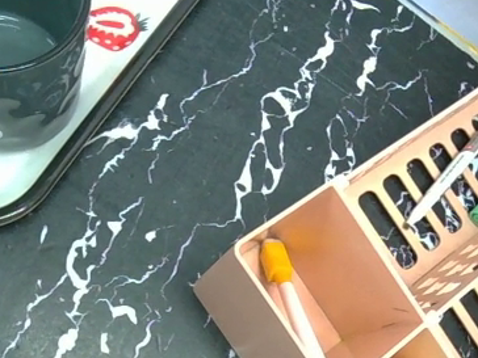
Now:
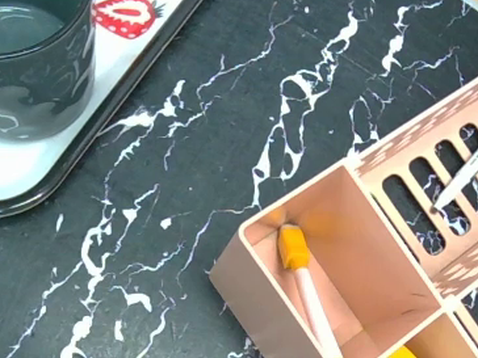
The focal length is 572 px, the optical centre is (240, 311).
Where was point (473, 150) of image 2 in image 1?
[442, 168]
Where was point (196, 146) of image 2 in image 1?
[179, 159]
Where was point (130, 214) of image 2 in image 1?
[115, 226]
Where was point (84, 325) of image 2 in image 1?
[70, 338]
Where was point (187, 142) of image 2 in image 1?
[170, 155]
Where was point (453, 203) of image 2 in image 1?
[424, 220]
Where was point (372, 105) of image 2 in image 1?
[348, 123]
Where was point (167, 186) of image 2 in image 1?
[151, 199]
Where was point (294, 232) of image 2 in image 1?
[277, 246]
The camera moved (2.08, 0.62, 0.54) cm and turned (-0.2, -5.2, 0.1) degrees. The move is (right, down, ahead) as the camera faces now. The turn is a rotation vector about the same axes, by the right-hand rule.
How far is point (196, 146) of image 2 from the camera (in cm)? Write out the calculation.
Match in image 1: (179, 159)
Lens distortion: small
Corrected for the turn = (179, 159) rotated by (0.2, 5.2, -0.1) degrees = (231, 158)
Disparity in x = 231 - 196 = 35 px
Pixels from centre = 231 - 240 = -9 px
Depth = (focal length · move right - pixels from centre · move ahead) / disparity = (572 · 2.08 - (-9) · 0.54) / 35 = (1189.76 - (-4.86)) / 35 = 1194.62 / 35 = 34.1 cm
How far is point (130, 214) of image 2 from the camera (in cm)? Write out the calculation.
Match in image 1: (115, 226)
Lens distortion: small
Corrected for the turn = (115, 226) rotated by (0.2, 5.2, -0.1) degrees = (168, 225)
Disparity in x = 168 - 130 = 38 px
Pixels from centre = 168 - 240 = -72 px
Depth = (focal length · move right - pixels from centre · move ahead) / disparity = (572 · 2.08 - (-72) · 0.54) / 38 = (1189.76 - (-38.88)) / 38 = 1228.64 / 38 = 32.3 cm
